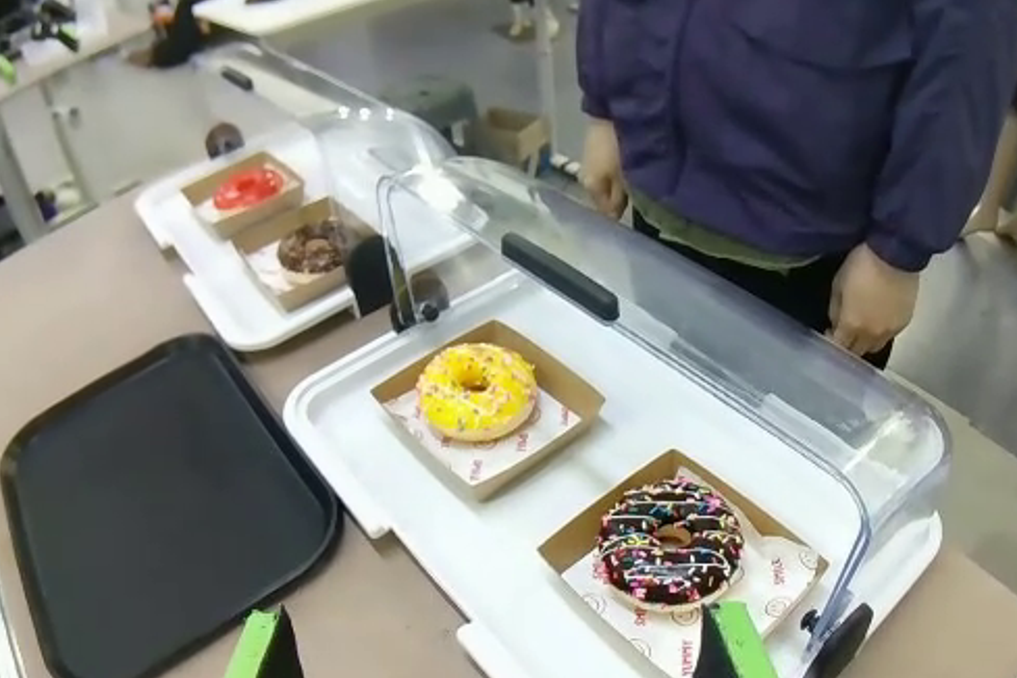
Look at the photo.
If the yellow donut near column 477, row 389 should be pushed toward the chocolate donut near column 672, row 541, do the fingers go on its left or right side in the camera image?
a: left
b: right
a
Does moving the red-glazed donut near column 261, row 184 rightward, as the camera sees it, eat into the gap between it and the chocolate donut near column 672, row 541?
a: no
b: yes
b
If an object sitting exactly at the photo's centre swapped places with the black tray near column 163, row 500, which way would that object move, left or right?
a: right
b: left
b
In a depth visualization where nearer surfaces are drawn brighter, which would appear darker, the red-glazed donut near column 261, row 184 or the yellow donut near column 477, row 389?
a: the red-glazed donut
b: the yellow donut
a
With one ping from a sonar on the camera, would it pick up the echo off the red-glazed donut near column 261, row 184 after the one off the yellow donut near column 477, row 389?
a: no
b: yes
b
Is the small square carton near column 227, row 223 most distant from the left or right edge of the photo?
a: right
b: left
a
